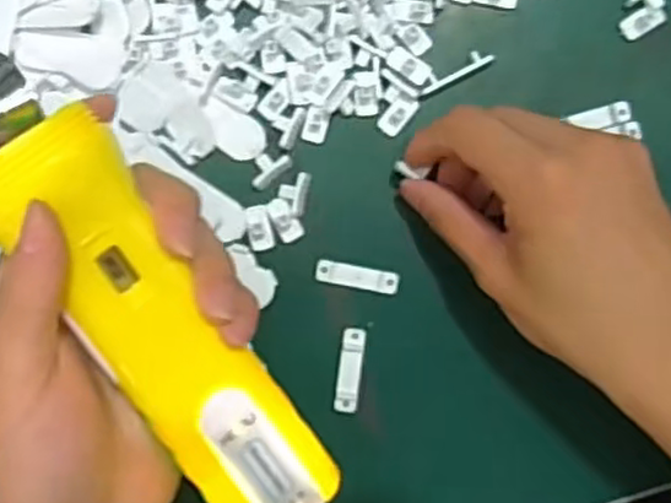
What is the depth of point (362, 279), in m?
0.375
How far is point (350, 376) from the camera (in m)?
0.372
